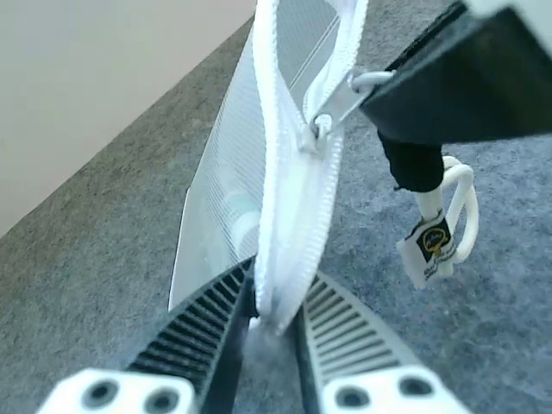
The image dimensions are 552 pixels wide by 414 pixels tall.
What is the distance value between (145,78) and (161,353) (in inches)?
15.32

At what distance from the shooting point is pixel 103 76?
0.394 metres

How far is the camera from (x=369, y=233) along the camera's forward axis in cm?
24.5

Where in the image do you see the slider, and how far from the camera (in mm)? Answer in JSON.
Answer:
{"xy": [316, 131], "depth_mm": 111}

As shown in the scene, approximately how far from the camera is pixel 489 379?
17.8 cm

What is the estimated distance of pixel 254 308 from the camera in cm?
11.5

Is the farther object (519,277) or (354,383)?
(519,277)

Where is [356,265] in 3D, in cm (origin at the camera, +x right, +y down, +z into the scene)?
(4.8, 3.5, 23.6)

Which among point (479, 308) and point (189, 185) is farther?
point (189, 185)

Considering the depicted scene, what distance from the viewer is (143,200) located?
0.361 meters

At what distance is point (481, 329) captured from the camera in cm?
19.1

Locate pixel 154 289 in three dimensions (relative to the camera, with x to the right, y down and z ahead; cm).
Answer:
(-9.3, 6.2, 29.6)

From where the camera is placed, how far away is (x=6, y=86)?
1.165ft

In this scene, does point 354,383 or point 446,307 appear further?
point 446,307

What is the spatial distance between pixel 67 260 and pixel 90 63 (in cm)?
19.1

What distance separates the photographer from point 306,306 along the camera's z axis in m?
0.104

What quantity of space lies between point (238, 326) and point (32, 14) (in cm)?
36.6

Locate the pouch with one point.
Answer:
(227, 195)

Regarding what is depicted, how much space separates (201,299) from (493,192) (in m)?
0.191
